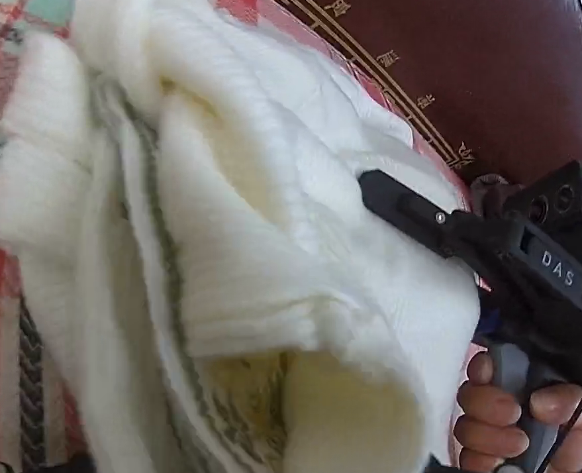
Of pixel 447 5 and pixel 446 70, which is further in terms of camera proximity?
pixel 446 70

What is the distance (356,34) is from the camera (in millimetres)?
328

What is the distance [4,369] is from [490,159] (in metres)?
0.555

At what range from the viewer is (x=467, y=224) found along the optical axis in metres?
0.160

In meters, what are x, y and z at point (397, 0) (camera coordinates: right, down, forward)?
(0.094, -0.200, 0.297)

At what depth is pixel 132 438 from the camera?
69mm

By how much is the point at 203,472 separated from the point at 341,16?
1.114 feet

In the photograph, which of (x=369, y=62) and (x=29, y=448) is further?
(x=369, y=62)

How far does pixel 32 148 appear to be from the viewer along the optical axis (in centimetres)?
8.1

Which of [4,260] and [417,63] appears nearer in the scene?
[4,260]

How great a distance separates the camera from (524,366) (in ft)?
0.572

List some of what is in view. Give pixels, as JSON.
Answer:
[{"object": "white ribbed knit garment", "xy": [240, 263]}]

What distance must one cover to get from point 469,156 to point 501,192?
0.068 meters

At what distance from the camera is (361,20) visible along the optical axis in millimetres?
314

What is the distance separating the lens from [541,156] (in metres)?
0.489

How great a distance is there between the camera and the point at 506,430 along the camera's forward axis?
0.542 ft

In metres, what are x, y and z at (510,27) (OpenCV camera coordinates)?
(0.214, -0.203, 0.315)

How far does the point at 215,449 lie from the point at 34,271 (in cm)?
5.9
